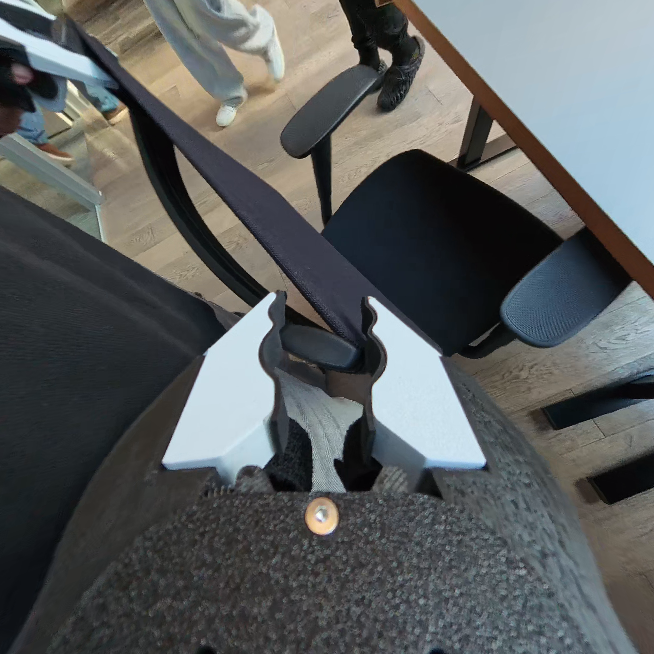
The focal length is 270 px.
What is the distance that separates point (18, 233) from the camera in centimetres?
17.6

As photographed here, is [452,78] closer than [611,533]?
No

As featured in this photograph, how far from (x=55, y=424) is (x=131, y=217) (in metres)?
1.992

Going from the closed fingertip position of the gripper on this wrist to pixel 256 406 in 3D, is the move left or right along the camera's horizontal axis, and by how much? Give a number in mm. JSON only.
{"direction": "left", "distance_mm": 19}

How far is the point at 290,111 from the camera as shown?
155.7 centimetres

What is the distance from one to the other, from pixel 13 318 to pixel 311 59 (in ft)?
7.075

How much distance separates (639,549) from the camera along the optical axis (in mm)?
780

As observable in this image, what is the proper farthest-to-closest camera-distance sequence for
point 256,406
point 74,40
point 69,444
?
point 74,40 → point 69,444 → point 256,406

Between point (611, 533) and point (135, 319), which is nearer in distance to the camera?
point (135, 319)

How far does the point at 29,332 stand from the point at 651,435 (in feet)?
4.530

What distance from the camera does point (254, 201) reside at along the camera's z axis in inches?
8.20

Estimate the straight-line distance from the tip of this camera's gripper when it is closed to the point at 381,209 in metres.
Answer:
0.667

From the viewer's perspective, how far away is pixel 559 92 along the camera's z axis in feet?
1.268

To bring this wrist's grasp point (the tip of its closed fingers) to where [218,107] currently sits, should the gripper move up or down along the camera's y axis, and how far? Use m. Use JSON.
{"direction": "up", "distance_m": 1.354}

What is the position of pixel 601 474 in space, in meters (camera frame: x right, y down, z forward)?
(0.833, 0.447, 0.832)

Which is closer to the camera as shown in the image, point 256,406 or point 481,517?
point 481,517

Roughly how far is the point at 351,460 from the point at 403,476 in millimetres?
126

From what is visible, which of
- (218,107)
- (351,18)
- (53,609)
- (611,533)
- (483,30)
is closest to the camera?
(53,609)

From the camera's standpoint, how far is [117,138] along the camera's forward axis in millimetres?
1902

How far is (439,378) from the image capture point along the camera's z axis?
8.4 cm

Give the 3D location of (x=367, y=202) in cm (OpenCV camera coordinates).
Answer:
(11.0, -33.8, 74.6)

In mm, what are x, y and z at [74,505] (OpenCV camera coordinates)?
(-121, 86, 132)

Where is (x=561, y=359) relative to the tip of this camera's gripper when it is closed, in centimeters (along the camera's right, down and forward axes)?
(81.0, 12.9, 79.6)

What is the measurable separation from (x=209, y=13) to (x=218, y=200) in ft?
2.424

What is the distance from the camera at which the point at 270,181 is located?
1.467 meters

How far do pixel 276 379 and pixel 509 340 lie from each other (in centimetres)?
61.8

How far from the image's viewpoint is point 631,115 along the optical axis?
1.161ft
